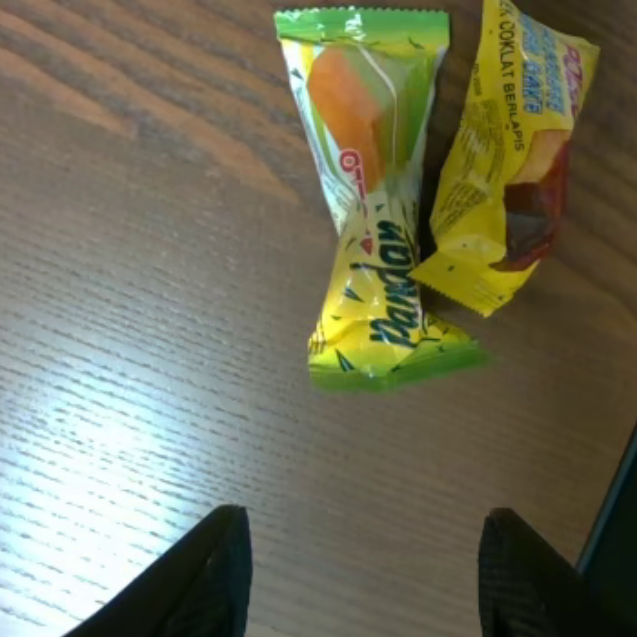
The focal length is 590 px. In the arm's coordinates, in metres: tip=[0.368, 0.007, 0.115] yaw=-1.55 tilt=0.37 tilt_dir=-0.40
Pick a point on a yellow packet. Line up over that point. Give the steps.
Yellow packet: pixel (495, 217)
Spot straight below the gripper: (305, 377)
Offset right in the picture ≈ 0.056 m
Offset up in the picture ≈ 0.057 m
Picture right, in the arm's axes = (cos(yaw), sin(yaw)) = (cos(-1.55), sin(-1.55)) = (0.021, -1.000)
Picture up, in the arm's axes = (-sin(yaw), cos(yaw)) = (1.000, 0.021)
Move = offset right × picture right + offset up × picture up = 0.056 × (0.021, -1.000) + 0.057 × (1.000, 0.021) = (0.058, -0.055) m
Goal = tip + move = (0.368, 0.007) + (0.058, -0.055) = (0.426, -0.048) m
Distance to move = √(0.058² + (-0.055)²) = 0.080 m
Already lined up (within 0.02 m)? 0.080 ≥ 0.02, so no
